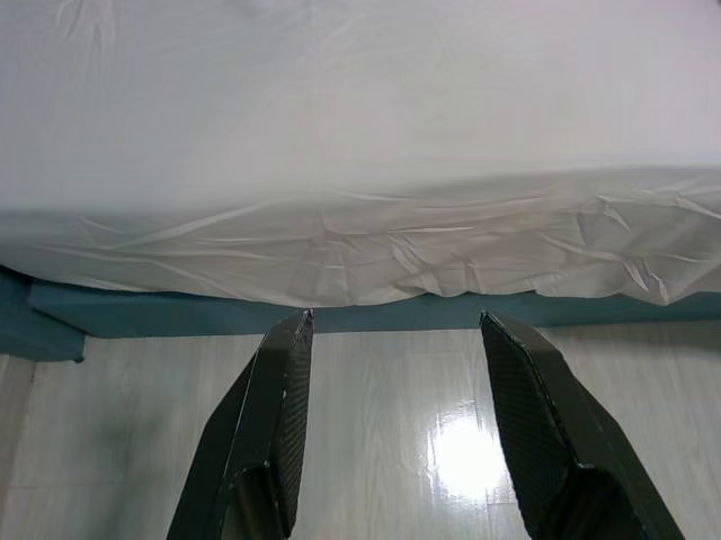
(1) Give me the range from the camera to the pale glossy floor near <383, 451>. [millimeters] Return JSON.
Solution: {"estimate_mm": 731}
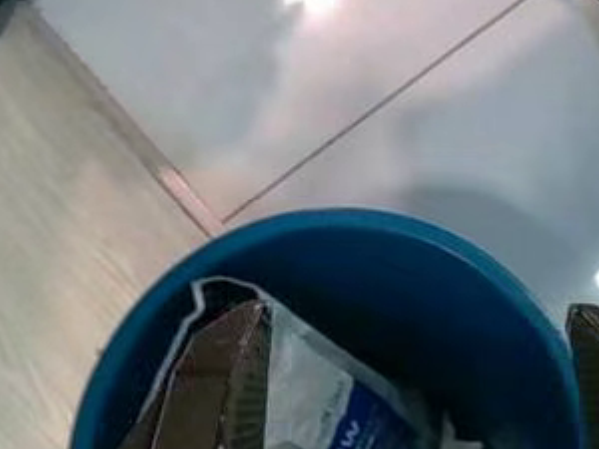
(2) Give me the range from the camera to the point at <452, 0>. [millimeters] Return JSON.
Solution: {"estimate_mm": 913}
